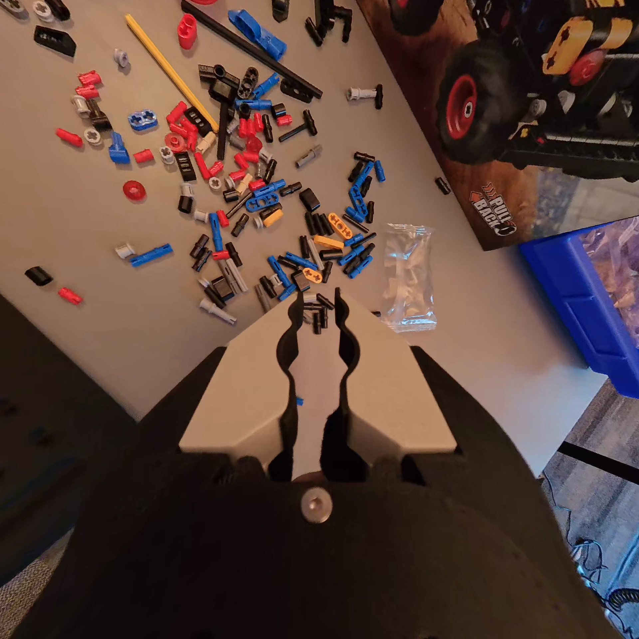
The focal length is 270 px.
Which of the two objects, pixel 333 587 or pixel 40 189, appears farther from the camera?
pixel 40 189

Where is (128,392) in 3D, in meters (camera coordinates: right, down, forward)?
(-0.115, 0.044, 0.162)

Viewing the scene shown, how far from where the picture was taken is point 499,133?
7.27 inches

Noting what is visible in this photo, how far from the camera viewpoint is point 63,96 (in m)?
0.15

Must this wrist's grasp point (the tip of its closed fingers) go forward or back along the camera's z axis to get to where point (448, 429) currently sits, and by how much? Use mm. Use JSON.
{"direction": "back", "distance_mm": 85}

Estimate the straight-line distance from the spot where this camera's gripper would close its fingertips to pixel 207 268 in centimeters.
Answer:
7.9

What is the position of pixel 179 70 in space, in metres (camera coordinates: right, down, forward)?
(-0.086, -0.154, 0.166)

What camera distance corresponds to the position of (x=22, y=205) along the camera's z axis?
0.469 feet

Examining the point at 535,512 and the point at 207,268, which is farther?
the point at 207,268

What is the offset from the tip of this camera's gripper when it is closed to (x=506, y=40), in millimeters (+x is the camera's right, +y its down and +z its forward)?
(107, -145, 1)

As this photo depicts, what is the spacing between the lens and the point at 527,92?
161 millimetres

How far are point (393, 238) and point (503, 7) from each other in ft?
0.43

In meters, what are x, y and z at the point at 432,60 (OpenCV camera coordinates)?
(0.079, -0.181, 0.188)

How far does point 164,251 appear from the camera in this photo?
16.2 cm

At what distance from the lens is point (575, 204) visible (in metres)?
0.18

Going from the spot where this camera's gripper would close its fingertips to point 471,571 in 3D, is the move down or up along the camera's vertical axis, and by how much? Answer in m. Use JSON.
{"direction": "down", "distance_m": 0.054}

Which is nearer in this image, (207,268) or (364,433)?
(364,433)

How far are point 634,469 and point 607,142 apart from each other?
128.6 cm

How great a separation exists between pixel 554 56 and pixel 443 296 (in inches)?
6.08

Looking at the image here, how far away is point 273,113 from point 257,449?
20.8 cm

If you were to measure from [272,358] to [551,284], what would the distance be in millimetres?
291

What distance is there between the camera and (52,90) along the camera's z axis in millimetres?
146

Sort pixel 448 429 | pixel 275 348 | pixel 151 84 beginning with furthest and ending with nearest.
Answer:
1. pixel 151 84
2. pixel 275 348
3. pixel 448 429

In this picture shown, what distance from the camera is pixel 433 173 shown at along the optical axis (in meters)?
0.23

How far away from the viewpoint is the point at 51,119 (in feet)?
0.48

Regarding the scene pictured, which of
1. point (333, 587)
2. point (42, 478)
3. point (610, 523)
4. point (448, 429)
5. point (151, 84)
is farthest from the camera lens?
point (610, 523)

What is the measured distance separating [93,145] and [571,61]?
26.4 centimetres
